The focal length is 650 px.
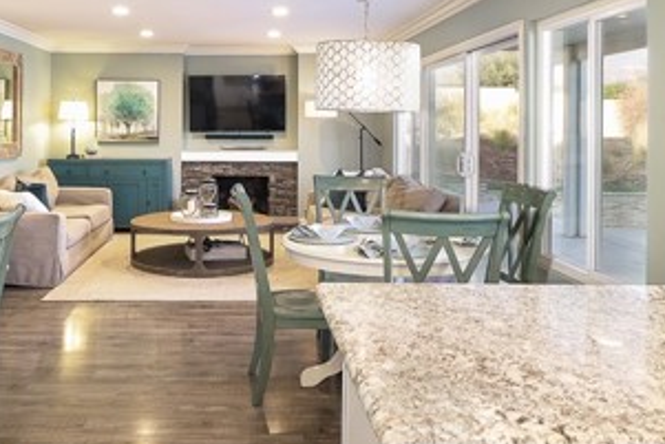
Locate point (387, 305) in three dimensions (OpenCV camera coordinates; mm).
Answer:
(122, 199, 1627)

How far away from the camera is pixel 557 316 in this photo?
1608 millimetres

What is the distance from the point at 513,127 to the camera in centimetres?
475

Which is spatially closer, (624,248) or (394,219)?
(394,219)

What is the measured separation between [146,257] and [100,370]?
2.76 m

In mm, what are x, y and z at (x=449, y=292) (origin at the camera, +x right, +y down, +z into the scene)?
(297, 182, 1798)

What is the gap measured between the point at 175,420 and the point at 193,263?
9.93ft

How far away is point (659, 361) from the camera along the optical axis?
1.33 metres

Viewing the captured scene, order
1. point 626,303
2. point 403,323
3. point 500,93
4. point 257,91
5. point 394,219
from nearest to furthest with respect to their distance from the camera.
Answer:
1. point 403,323
2. point 626,303
3. point 394,219
4. point 500,93
5. point 257,91

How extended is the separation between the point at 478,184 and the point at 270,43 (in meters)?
3.90

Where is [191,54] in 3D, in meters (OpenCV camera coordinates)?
(-1.95, -2.30, 8.49)

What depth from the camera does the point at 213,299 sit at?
503 centimetres

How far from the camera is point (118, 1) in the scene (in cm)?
530

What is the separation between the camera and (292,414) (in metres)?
3.12

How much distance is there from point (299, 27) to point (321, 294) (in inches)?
226

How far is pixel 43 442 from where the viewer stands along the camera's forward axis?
2.69m

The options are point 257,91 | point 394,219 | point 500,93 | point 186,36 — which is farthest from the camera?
point 257,91

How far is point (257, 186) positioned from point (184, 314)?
454 cm

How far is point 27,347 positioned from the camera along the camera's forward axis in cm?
380

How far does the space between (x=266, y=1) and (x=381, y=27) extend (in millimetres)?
1980

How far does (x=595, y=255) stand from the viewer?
373cm

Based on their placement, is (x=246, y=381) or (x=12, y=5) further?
(x=12, y=5)

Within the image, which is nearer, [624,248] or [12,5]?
[624,248]
